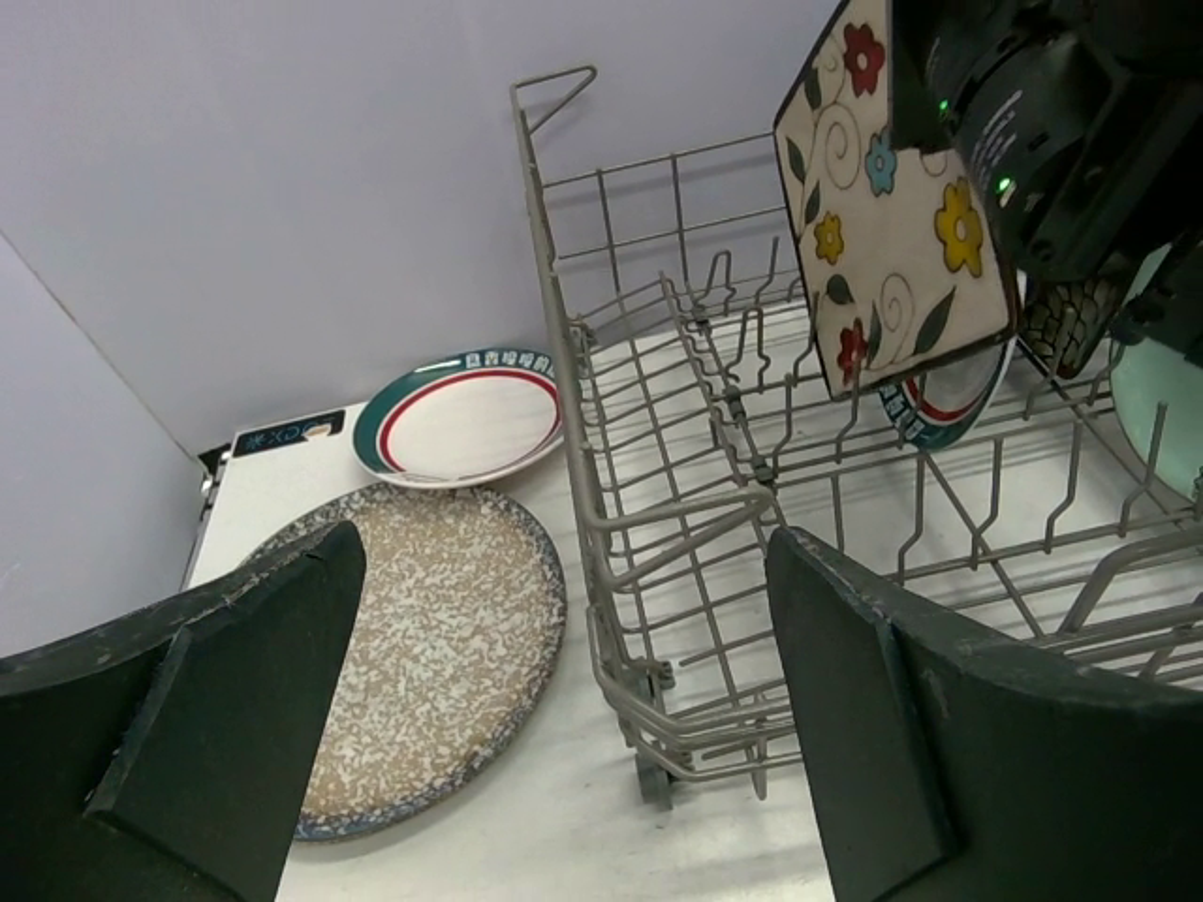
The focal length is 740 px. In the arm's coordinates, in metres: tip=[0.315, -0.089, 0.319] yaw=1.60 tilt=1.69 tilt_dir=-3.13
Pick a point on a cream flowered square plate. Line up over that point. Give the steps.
Cream flowered square plate: pixel (905, 277)
Where the gripper would land: below the picture
Error right in the picture ≈ 0.163 m
Error up in the picture ≈ 0.273 m
Picture right, in the arm's axes = (cos(yaw), sin(yaw)) = (cos(1.60), sin(1.60)) = (-0.029, 1.000)
Picture up, in the arm's axes = (-sin(yaw), cos(yaw)) = (-1.000, -0.029)
Move = error right * picture right + error up * picture up = 0.163 * (-0.029, 1.000) + 0.273 * (-1.000, -0.029) = (-0.278, 0.155) m
New position = tip + move = (0.315, -0.089) + (-0.278, 0.155) = (0.037, 0.066) m
Length of the move = sqrt((-0.278)^2 + 0.155^2) = 0.318 m
Already lined up (within 0.02 m)? 0.318 >= 0.02, so no
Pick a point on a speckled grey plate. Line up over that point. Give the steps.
Speckled grey plate: pixel (457, 637)
Where the gripper would land: below the picture
Error right in the picture ≈ -0.137 m
Error up in the picture ≈ 0.178 m
Picture right, in the arm's axes = (cos(yaw), sin(yaw)) = (cos(1.60), sin(1.60)) = (-0.029, 1.000)
Picture up, in the arm's axes = (-sin(yaw), cos(yaw)) = (-1.000, -0.029)
Move = error right * picture right + error up * picture up = -0.137 * (-0.029, 1.000) + 0.178 * (-1.000, -0.029) = (-0.174, -0.142) m
New position = tip + move = (0.315, -0.089) + (-0.174, -0.142) = (0.141, -0.231) m
Length of the move = sqrt((-0.174)^2 + (-0.142)^2) = 0.225 m
Already lined up (within 0.02 m)? 0.225 >= 0.02, so no
